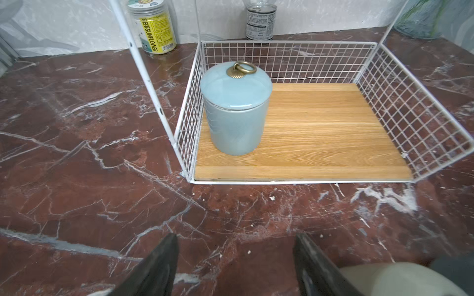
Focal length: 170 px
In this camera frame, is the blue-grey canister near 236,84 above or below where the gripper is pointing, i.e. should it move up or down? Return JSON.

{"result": "up"}

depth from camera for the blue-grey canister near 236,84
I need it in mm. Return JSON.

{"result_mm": 175}

